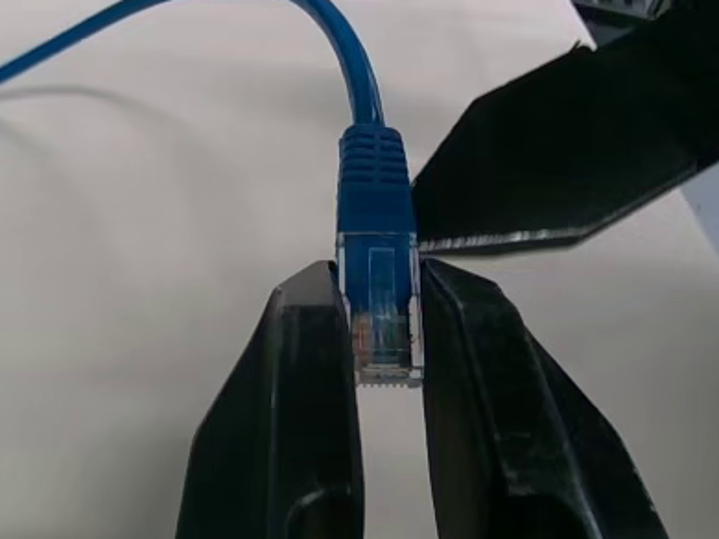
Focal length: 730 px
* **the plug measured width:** 11mm
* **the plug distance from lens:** 103mm
